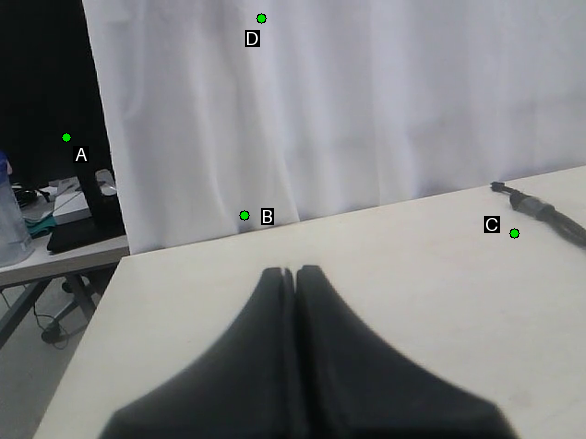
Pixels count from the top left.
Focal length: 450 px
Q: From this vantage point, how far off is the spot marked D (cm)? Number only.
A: 59.9
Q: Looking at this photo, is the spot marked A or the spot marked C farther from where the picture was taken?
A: spot marked A
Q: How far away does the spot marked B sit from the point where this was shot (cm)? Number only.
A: 72.0
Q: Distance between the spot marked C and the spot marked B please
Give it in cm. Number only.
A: 38.6
